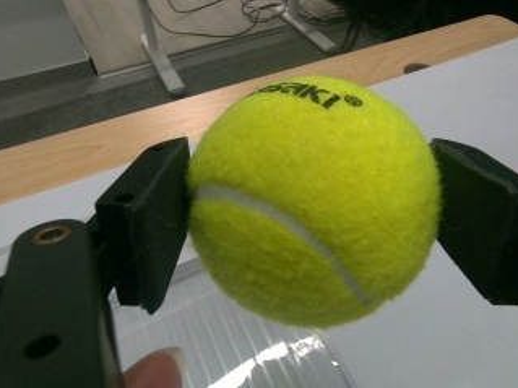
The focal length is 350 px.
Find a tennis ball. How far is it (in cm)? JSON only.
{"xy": [312, 172], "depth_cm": 7.7}
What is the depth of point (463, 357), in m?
0.22
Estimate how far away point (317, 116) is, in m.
0.08
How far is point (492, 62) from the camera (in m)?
0.45
